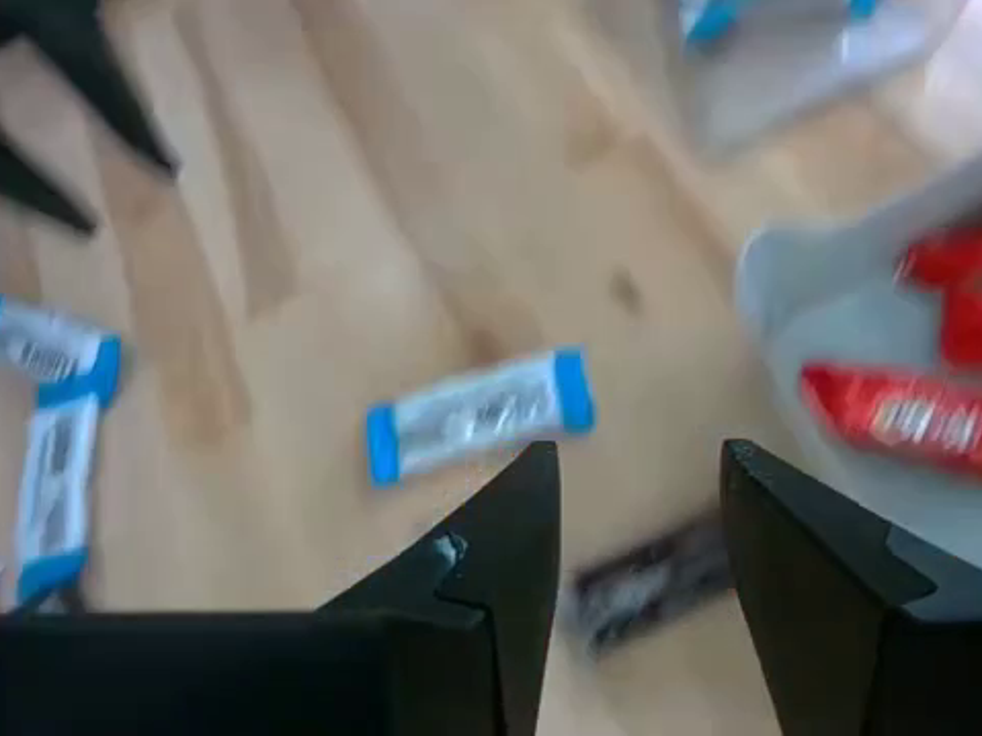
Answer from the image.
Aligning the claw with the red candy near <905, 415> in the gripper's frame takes 9.9 cm right and 4.3 cm down.
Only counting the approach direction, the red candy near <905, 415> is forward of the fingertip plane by 11.6 cm.
